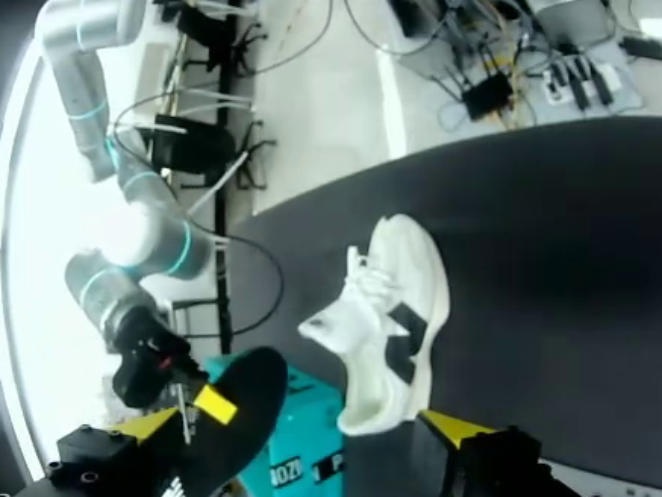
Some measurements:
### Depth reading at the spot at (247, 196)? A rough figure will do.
approx. 285 cm

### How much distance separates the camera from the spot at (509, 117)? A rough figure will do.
approx. 88 cm

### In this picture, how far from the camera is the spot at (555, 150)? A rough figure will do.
approx. 27 cm

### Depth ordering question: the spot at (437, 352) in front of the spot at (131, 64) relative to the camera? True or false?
true

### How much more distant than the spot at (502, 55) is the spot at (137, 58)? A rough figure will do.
approx. 190 cm

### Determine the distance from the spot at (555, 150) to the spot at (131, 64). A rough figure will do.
approx. 402 cm

